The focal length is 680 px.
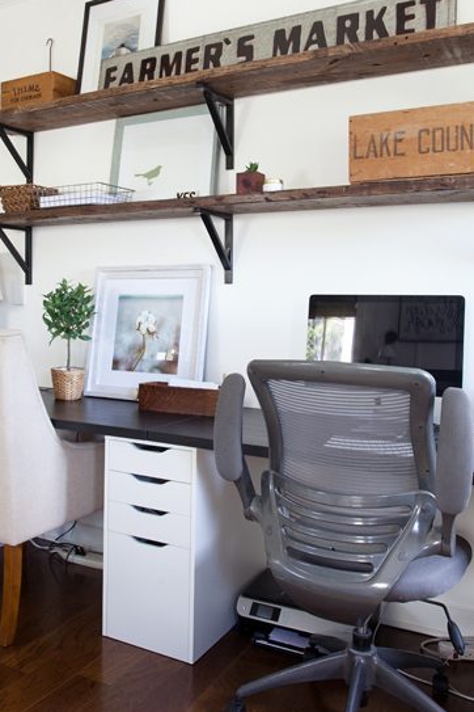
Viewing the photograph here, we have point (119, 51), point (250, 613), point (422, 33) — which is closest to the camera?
point (422, 33)

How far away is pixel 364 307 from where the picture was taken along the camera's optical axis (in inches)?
88.4

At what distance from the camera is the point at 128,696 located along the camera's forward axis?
6.43ft

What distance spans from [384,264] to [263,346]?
1.74 ft

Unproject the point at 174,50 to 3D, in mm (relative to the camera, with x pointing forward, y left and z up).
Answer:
(2589, 244, 1203)

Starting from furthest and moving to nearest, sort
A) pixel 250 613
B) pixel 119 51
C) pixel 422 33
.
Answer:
pixel 119 51
pixel 250 613
pixel 422 33

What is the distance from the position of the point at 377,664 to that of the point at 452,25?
179 centimetres

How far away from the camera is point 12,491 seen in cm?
213

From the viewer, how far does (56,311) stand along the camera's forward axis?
267 cm

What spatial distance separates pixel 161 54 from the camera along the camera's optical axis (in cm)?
262

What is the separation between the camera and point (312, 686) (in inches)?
81.8

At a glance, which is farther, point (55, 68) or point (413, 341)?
point (55, 68)

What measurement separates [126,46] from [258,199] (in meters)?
1.08

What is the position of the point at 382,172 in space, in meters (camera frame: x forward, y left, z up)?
(1.99, -0.43, 0.54)

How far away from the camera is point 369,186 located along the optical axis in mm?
2026

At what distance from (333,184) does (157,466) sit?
112 cm

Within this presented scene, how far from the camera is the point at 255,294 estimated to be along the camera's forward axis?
251 centimetres

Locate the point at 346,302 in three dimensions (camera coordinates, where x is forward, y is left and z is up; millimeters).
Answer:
(2283, -361, 182)

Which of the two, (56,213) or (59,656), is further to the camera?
(56,213)

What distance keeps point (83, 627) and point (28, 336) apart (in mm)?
1340

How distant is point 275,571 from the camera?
1680 mm

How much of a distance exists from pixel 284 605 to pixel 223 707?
0.45 m

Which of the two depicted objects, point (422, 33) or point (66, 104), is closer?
point (422, 33)
